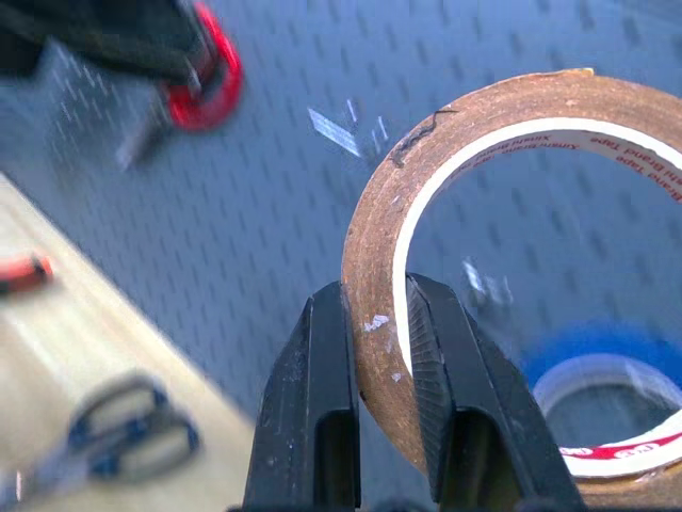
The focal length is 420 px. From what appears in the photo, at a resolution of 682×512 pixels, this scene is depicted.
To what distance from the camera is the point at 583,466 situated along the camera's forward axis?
0.084 m

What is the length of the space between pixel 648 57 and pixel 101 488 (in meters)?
0.403

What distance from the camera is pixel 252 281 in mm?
350

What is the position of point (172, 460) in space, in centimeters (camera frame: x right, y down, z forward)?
(-12.2, 14.9, 30.4)

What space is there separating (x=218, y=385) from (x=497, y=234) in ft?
0.898

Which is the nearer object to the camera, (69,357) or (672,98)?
(672,98)

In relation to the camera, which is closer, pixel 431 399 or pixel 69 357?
pixel 431 399

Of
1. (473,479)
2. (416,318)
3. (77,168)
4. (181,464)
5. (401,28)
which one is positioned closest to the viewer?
(473,479)

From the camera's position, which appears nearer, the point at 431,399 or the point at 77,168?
the point at 431,399

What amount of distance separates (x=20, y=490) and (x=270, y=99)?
0.296m

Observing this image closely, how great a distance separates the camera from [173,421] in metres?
0.329

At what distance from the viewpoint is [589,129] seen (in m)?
0.103

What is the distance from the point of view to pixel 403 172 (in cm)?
10.6

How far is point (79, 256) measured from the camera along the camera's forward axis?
43.6cm

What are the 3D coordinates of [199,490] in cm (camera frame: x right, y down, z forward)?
(-9.9, 16.5, 29.4)

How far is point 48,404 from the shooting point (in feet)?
0.968

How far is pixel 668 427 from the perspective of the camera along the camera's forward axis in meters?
0.096

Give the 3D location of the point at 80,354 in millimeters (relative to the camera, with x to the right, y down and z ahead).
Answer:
(-217, 81, 345)

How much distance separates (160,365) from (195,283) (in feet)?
0.258

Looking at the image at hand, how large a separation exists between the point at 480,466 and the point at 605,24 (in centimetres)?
24.6

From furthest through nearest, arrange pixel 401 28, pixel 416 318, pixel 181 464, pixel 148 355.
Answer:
pixel 148 355, pixel 181 464, pixel 401 28, pixel 416 318

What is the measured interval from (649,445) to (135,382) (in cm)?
35.2

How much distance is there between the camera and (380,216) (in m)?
0.103
